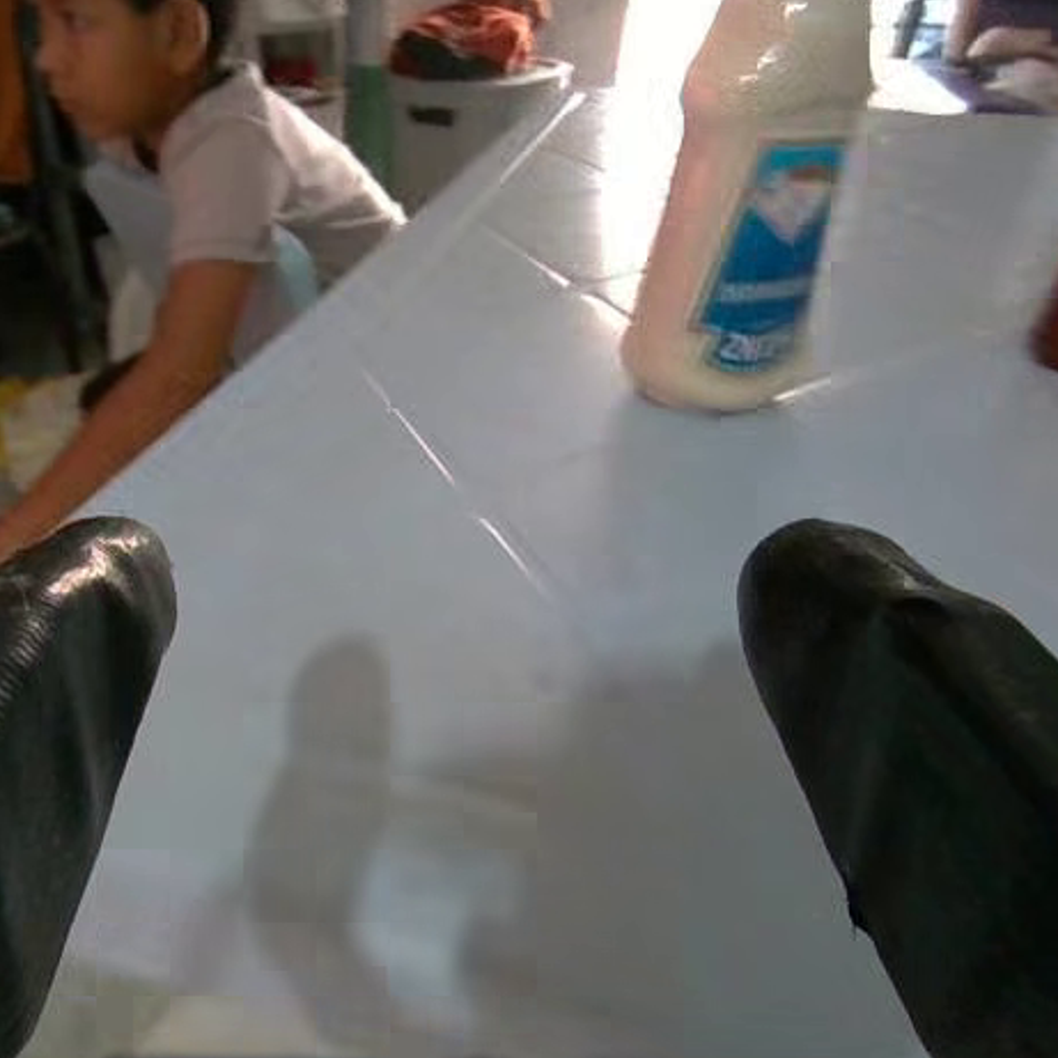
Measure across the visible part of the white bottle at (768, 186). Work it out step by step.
Actual size ≈ 4.2 cm
Opposite edges: (678, 166), (830, 201)
Size in the image = √((830 − 678)² + (201 − 166)²) = 156 px
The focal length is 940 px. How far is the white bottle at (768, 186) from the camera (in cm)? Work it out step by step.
Depth = focal length × actual size / size in the image = 940 × 4.2 / 156 = 25.3 cm
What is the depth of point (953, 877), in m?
0.068
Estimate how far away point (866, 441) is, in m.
0.288
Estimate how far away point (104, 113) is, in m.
0.831
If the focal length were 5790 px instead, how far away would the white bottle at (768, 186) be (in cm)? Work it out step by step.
Depth = focal length × actual size / size in the image = 5790 × 4.2 / 156 = 155.9 cm
